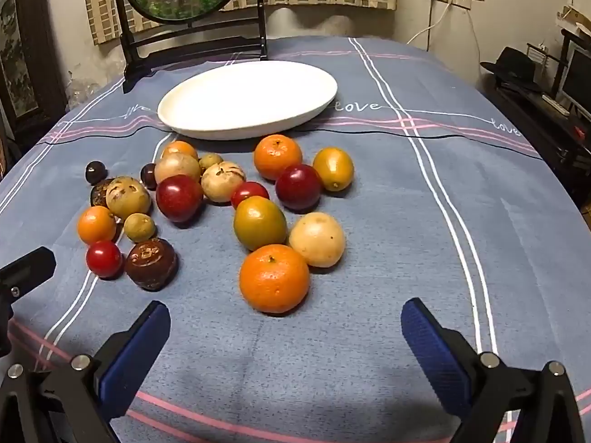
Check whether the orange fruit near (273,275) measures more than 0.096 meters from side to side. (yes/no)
no

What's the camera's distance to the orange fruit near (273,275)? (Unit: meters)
roughly 0.160 meters

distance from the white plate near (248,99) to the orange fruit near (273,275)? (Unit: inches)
roughly 11.8 inches

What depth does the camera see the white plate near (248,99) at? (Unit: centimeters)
roughly 37.1 centimeters

